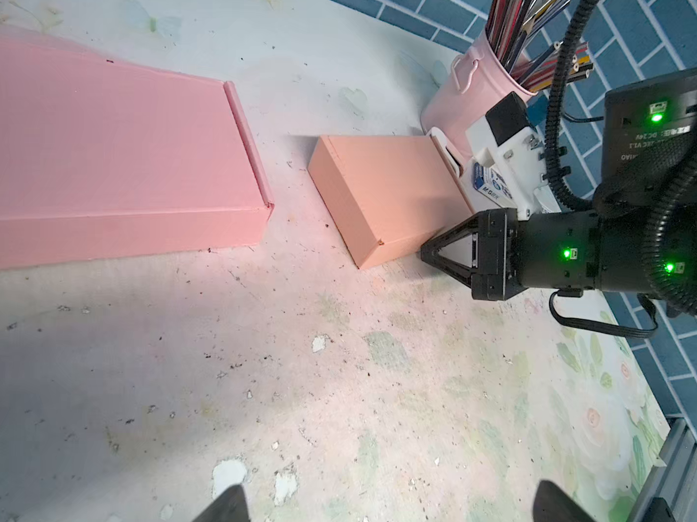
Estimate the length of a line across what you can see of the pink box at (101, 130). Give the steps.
True size: about 11.6 cm
Endpoints: (101, 56), (101, 257)
Size in pixels = 257 - 56 = 201 px
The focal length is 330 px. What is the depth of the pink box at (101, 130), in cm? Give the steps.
Depth = focal length * true size / size in pixels = 330 * 11.6 / 201 = 19.0 cm
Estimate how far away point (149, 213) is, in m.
0.188
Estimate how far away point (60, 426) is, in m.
0.170
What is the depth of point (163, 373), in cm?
20.1
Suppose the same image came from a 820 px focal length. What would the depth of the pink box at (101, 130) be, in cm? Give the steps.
Depth = focal length * true size / size in pixels = 820 * 11.6 / 201 = 47.3 cm
